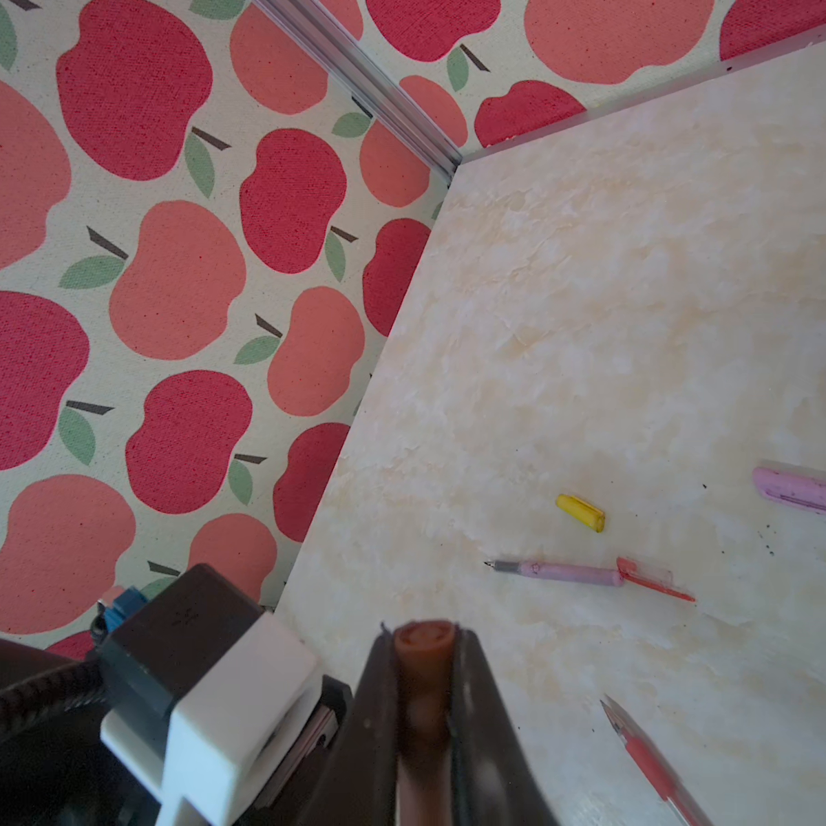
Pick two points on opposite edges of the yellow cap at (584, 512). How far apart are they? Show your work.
True size ≈ 4.0 cm
Endpoints: (557, 497), (604, 524)
Size in the image = √((604 − 557)² + (524 − 497)²) = 54 px
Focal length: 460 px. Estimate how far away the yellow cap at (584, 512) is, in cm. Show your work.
Distance = focal length × true size ÷ size in the image = 460 × 4.0 ÷ 54 = 34.1 cm
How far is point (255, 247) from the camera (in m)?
0.629
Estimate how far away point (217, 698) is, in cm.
10.6
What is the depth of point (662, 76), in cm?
48.2
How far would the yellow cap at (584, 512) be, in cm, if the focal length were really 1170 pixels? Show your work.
Distance = focal length × true size ÷ size in the image = 1170 × 4.0 ÷ 54 = 86.7 cm
